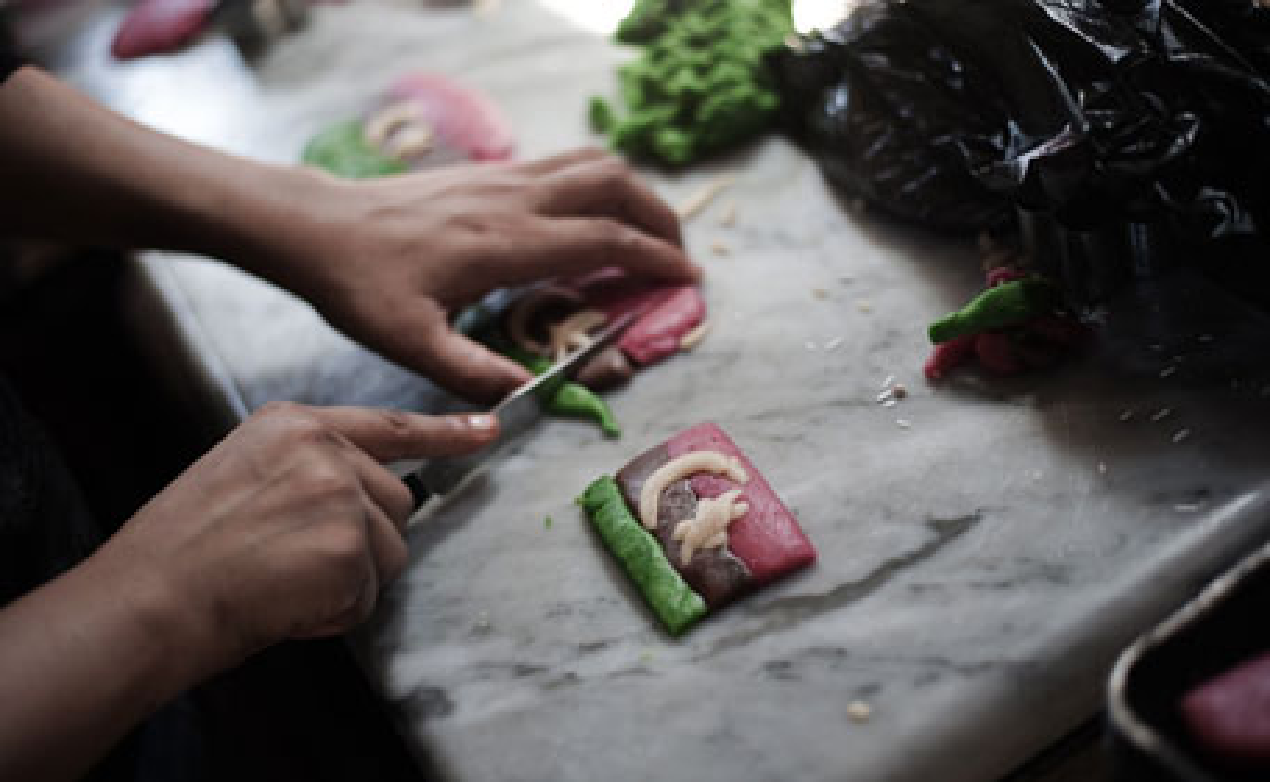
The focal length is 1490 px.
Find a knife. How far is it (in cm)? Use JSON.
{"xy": [511, 418], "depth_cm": 59.8}
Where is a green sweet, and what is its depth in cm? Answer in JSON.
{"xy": [641, 557], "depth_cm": 53.3}
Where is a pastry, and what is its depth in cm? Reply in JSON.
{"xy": [694, 527], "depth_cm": 52.9}
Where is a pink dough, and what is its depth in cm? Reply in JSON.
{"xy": [761, 519], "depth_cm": 52.9}
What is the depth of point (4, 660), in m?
0.458
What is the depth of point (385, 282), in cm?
60.5
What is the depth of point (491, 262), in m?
0.622
